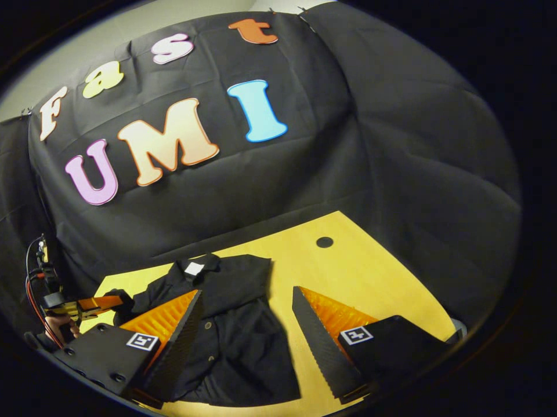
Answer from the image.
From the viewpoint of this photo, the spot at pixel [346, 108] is 75 cm away.
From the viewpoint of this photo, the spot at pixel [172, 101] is 56 cm away.
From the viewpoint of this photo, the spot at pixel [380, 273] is 41 cm away.
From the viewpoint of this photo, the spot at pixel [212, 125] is 64 cm away.
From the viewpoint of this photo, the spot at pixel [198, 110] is 61 cm away.
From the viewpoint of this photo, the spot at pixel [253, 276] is 48 cm away.
